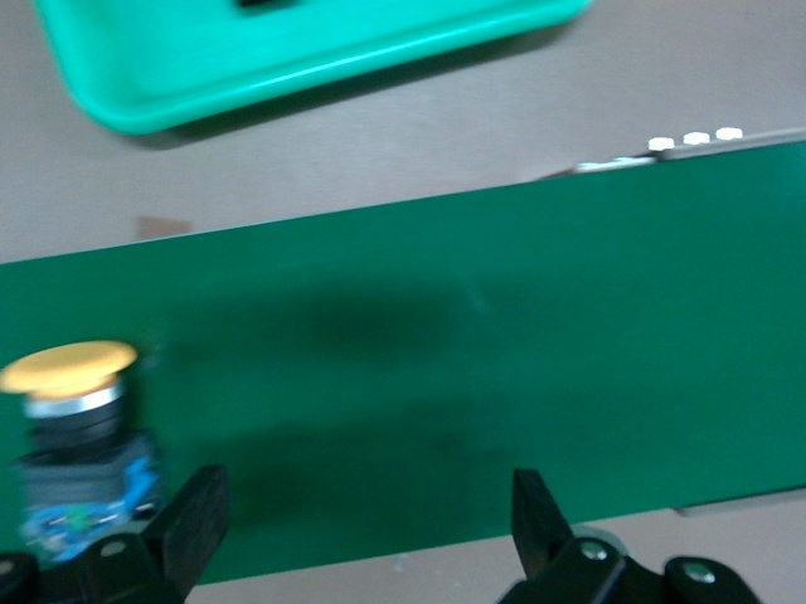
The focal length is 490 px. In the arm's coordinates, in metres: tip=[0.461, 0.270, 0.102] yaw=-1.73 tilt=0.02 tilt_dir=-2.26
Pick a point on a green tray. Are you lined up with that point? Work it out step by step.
Green tray: pixel (314, 63)
Spot straight below the gripper: (377, 436)
Gap right in the picture ≈ -0.028 m
Gap up in the picture ≈ 0.164 m
Picture right, in the arm's axes = (cos(yaw), sin(yaw)) = (cos(-1.73), sin(-1.73)) = (-0.159, -0.987)
Picture up, in the arm's axes = (-sin(yaw), cos(yaw)) = (0.987, -0.159)
Move = gap right × picture right + gap up × picture up = -0.028 × (-0.159, -0.987) + 0.164 × (0.987, -0.159) = (0.166, 0.002) m
Goal = tip + move = (0.461, 0.270) + (0.166, 0.002) = (0.627, 0.272) m
Distance to move = √(0.166² + 0.002²) = 0.166 m
Lined up (within 0.02 m)? 0.166 ≥ 0.02, so no
